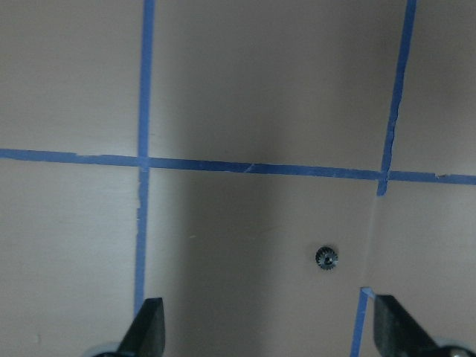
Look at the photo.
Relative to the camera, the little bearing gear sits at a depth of 362 mm.
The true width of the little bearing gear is 25 mm.
